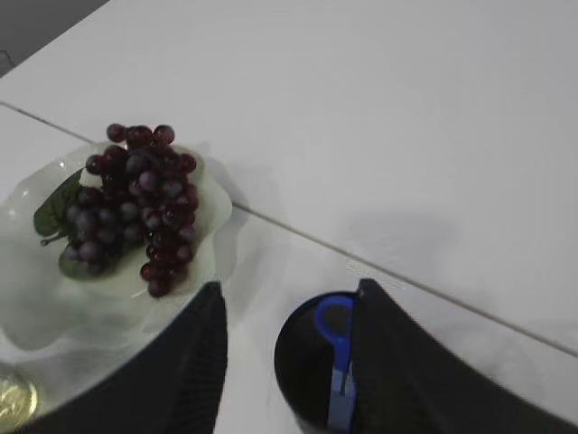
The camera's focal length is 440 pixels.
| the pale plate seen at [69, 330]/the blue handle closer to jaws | blue handle |
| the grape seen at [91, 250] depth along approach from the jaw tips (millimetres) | 251 |
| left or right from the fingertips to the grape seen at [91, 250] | left |
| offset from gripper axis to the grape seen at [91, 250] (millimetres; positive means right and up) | -171, -134 |
